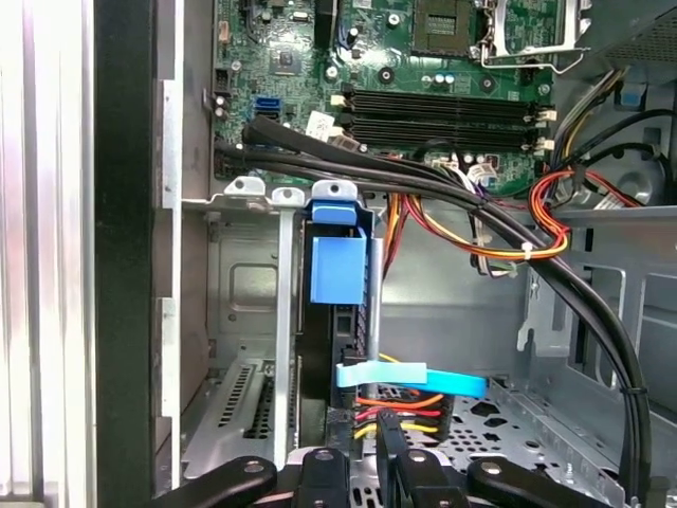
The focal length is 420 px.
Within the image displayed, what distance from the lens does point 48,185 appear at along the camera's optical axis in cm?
30.4

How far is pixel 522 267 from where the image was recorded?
0.336 meters

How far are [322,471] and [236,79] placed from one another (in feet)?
0.873

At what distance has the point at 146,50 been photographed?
136 millimetres

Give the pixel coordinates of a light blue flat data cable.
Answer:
(413, 376)

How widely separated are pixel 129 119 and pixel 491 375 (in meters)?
0.316

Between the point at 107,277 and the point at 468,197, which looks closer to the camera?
the point at 107,277

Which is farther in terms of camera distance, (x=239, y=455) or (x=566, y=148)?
(x=566, y=148)

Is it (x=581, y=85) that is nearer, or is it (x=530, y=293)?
(x=530, y=293)

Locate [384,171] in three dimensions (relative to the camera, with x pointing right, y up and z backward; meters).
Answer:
(0.026, 0.049, -0.236)

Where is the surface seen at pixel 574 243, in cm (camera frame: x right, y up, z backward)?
(16.2, 1.0, -28.4)

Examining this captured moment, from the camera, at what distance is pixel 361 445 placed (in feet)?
0.594

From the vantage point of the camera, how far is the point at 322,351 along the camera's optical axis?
0.173 metres

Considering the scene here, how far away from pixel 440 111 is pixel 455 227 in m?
0.088

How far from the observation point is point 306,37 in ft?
0.962

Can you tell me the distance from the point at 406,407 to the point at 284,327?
63mm

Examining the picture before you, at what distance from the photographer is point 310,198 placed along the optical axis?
165 mm

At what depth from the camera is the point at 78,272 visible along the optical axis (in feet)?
1.019
